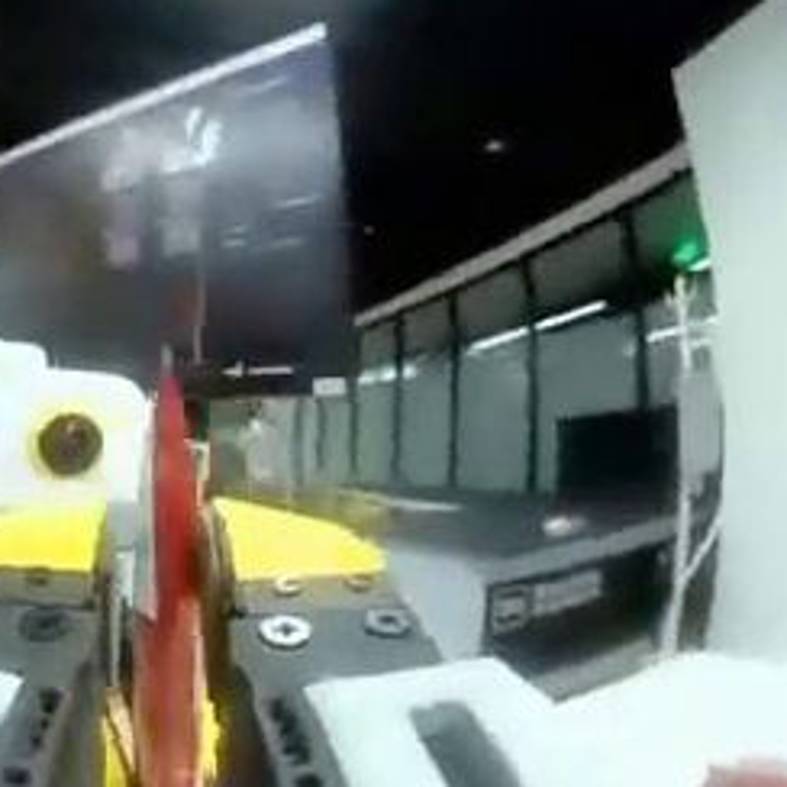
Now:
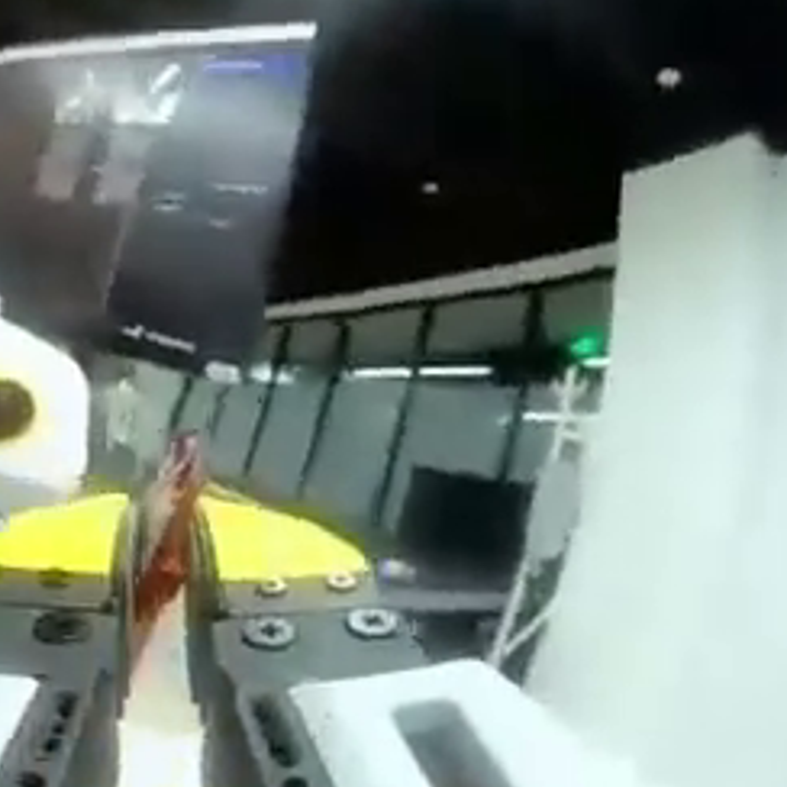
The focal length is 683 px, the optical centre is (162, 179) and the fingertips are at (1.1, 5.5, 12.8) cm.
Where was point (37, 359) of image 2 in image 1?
[94, 390]
